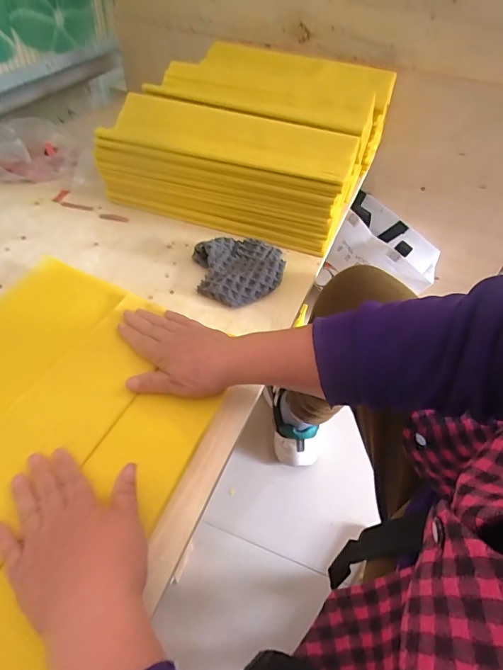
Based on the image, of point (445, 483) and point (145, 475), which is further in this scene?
point (145, 475)

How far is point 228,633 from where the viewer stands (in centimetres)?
62.8

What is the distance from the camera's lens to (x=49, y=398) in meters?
0.401

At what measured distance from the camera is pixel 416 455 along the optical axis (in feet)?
1.127

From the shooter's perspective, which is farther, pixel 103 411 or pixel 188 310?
pixel 188 310

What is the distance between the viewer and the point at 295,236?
0.598 metres

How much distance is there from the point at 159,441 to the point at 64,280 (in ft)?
0.848

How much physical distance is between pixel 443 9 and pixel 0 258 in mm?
815

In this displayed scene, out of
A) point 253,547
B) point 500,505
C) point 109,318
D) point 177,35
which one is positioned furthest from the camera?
point 177,35

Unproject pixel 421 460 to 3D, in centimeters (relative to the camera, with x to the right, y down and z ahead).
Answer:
(14.3, 10.5, 33.9)

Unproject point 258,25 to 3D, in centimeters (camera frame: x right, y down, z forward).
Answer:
(1.5, -64.2, 83.9)

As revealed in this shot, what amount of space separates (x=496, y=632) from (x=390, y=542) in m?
0.173

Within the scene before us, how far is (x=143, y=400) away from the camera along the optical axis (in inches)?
16.03

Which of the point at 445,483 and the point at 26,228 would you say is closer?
the point at 445,483

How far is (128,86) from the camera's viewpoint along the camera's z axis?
41.22 inches

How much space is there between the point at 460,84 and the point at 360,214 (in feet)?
0.946

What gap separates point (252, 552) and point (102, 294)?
0.508 m

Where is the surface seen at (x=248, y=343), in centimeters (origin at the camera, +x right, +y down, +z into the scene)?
(-0.3, 0.8, 38.2)

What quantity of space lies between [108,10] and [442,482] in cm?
116.8

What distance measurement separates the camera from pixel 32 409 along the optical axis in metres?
0.394

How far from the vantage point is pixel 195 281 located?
1.780 ft

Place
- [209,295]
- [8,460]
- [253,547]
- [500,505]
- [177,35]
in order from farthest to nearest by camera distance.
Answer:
[177,35] > [253,547] > [209,295] > [8,460] > [500,505]

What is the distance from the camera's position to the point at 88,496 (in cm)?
31.5
